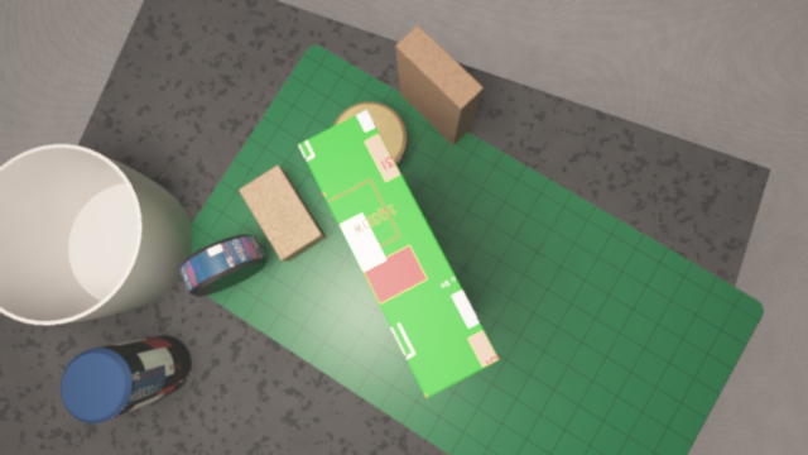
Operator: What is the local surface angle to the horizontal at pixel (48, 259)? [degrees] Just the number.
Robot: 83
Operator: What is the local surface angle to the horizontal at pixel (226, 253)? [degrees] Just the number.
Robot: 28
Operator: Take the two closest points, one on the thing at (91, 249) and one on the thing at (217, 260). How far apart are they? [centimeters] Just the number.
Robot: 1.3
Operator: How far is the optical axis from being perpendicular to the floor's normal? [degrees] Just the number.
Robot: 83
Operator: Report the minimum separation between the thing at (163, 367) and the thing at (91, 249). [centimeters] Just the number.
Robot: 2.9
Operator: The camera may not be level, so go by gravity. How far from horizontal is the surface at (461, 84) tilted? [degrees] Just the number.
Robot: 0
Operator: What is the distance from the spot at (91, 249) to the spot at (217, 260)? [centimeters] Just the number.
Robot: 20.1
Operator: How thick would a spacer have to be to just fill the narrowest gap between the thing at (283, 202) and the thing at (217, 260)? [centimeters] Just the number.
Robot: 1.0
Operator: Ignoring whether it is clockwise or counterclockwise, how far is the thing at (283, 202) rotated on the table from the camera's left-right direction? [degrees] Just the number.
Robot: 57
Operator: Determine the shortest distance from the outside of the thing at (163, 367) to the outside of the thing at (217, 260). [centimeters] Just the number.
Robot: 6.0
